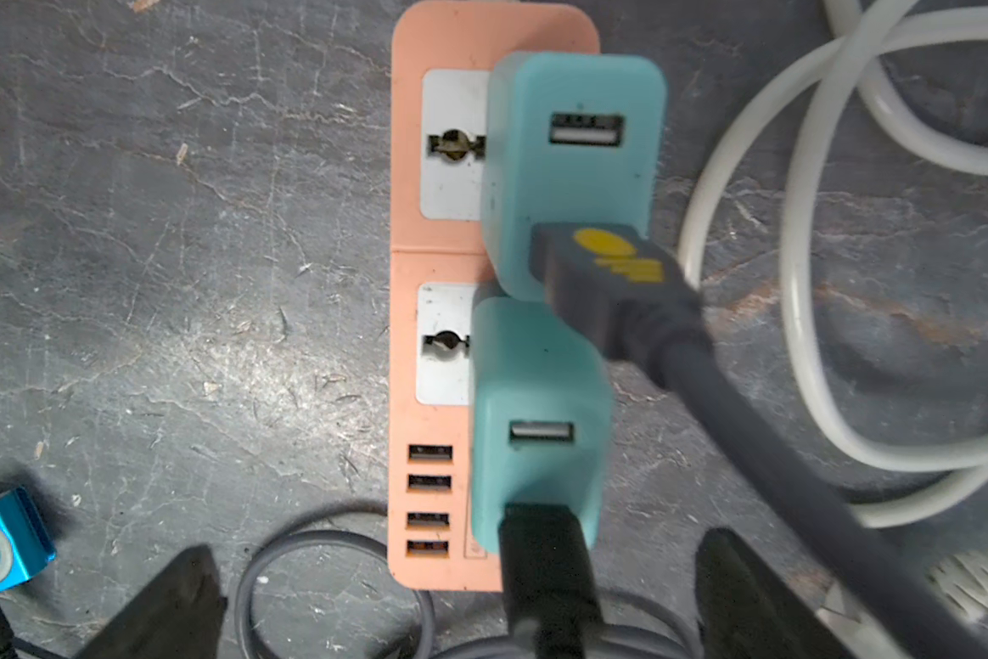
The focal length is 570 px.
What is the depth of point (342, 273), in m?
0.180
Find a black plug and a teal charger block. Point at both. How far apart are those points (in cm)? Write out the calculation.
Black plug: at (553, 611), depth ~ 9.4 cm
Teal charger block: at (541, 391), depth ~ 10.7 cm
Difference across the image ~ 3.1 cm
Depth difference = 10.7 - 9.4 = 1.3 cm
Straight-line distance = sqrt(difference across the image**2 + depth difference**2) = sqrt(3.1**2 + 1.3**2) = 3.4 cm
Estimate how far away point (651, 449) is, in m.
0.199
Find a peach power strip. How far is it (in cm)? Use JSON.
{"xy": [451, 37], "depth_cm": 13.2}
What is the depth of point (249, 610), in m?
0.215
